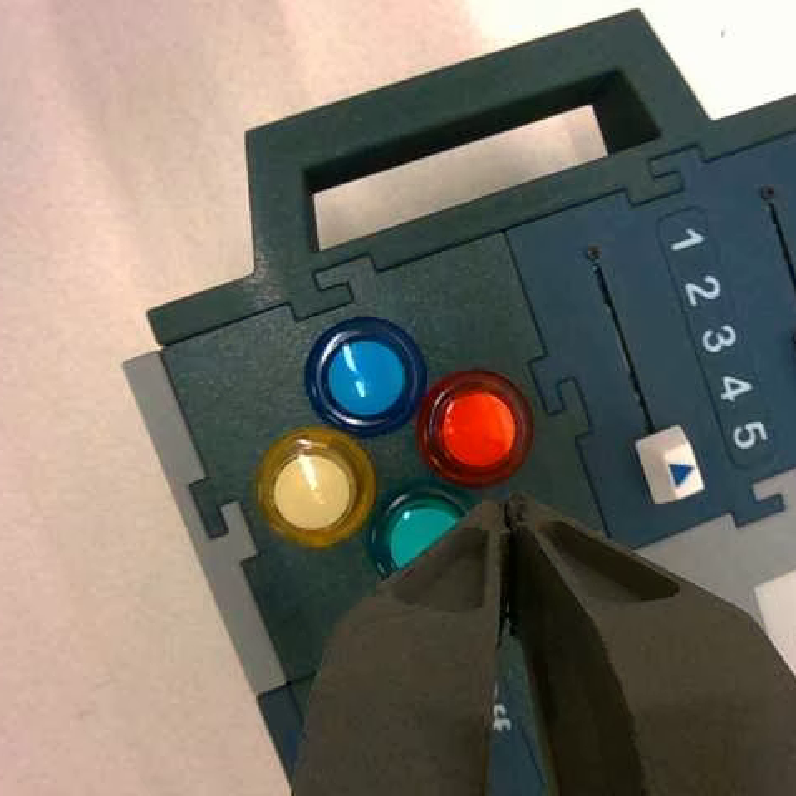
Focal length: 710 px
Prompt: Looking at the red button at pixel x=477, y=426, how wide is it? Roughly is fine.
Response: About 3 centimeters

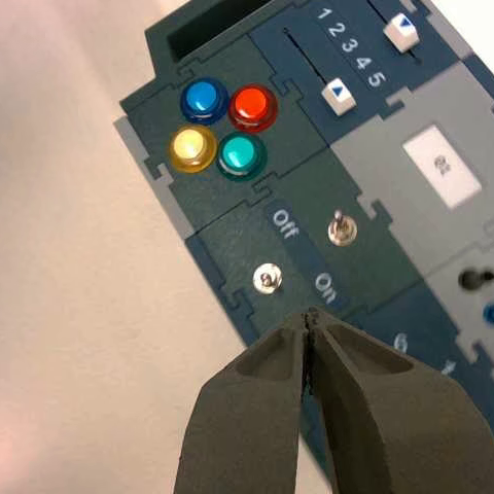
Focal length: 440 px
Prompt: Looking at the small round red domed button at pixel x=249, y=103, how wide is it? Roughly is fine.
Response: About 3 centimeters

